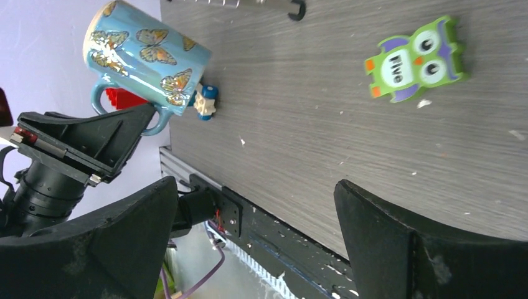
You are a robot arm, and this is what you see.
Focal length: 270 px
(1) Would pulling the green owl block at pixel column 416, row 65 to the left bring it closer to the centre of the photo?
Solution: yes
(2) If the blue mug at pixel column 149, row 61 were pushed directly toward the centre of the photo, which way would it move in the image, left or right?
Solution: right
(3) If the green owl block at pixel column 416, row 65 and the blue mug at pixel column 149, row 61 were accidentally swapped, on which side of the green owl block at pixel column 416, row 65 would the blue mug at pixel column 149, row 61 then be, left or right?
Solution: right
